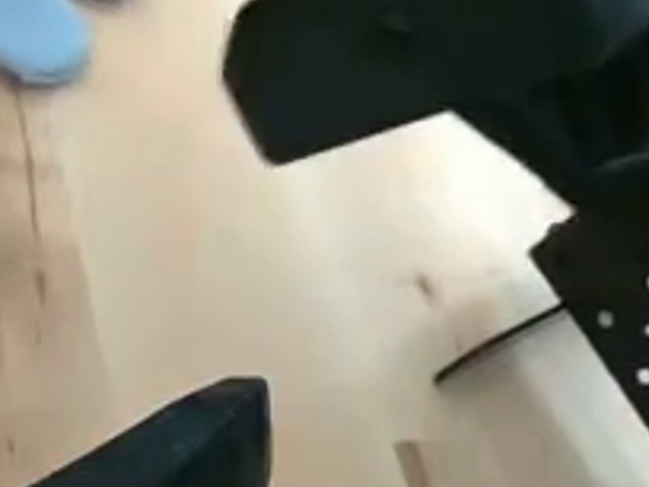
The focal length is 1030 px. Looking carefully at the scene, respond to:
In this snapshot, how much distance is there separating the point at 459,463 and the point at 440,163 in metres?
0.134

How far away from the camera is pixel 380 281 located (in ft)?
1.196

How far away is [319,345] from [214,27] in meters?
0.132

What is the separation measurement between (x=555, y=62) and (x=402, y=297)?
0.816ft

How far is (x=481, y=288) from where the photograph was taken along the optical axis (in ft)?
1.295

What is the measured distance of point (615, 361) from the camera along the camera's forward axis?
372 mm

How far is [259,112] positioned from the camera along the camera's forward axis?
0.453ft

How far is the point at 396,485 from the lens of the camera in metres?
0.319

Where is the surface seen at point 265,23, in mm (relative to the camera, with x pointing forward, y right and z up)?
(132, -7, 28)

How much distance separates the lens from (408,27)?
125 mm

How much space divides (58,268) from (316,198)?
0.104 m

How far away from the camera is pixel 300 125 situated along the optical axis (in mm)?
137

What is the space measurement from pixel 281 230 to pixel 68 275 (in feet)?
0.262

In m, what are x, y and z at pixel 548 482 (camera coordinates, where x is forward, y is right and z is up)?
(0.355, 0.080, -0.084)

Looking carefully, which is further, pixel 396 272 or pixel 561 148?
pixel 396 272

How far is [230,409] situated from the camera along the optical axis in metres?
0.095

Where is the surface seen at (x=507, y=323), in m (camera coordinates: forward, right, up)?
(0.391, 0.071, -0.031)

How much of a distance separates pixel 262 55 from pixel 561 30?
0.039m

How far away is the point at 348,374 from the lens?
0.333 m
